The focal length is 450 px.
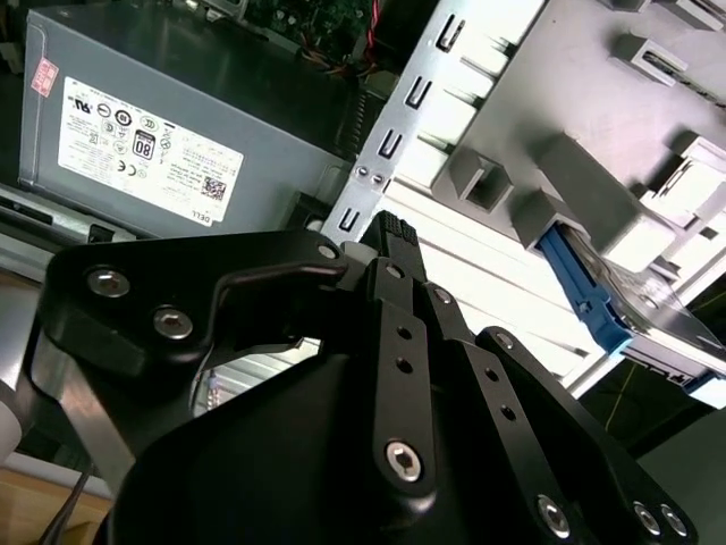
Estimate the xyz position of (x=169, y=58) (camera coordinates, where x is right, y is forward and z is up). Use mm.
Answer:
(-85, 196, 94)

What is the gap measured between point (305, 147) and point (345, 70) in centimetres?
13.7

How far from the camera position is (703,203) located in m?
0.353

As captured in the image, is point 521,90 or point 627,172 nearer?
point 521,90

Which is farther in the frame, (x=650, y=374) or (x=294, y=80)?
(x=650, y=374)

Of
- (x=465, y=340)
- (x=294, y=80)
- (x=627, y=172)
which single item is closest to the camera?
(x=465, y=340)

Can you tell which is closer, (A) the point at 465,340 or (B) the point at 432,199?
(A) the point at 465,340

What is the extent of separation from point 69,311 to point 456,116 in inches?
12.55

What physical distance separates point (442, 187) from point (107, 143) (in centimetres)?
24.7

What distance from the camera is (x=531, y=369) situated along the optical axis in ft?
0.365

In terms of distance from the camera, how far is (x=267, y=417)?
70mm

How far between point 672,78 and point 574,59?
6.2cm

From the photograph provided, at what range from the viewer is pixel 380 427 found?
0.221 ft

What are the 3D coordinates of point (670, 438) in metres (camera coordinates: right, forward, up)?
(1.198, 1.718, -0.652)

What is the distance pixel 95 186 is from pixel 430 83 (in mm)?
160

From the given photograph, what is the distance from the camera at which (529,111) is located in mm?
329

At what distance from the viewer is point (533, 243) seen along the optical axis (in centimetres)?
34.4

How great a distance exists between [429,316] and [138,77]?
0.156 m

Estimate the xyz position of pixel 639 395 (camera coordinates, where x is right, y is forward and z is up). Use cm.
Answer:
(102.7, 164.3, -46.3)

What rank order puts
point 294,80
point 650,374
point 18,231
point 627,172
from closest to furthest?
1. point 18,231
2. point 294,80
3. point 627,172
4. point 650,374

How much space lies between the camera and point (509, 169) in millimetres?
354

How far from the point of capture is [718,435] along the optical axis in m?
1.580

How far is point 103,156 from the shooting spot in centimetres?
20.1
